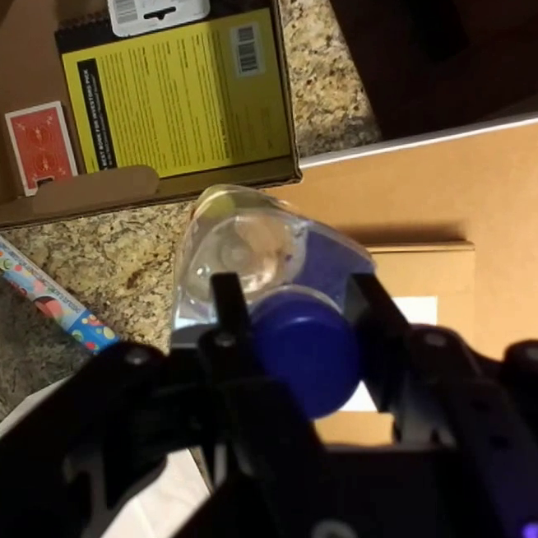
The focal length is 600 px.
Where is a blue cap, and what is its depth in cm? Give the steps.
Position in the image: (305, 349)
Edge pixels: (266, 300), (351, 395)
Size in pixels = sqrt((351 - 266)^2 + (395 - 300)^2) = 127 px
Real size ≈ 3.1 cm
Distance from the camera = focal length * real size / size in pixels = 600 * 3.1 / 127 = 14.6 cm
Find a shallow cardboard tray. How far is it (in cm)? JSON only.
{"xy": [531, 201], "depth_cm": 59.8}
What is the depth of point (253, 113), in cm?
58.2
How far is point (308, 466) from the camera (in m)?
0.08
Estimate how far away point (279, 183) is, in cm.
38.7
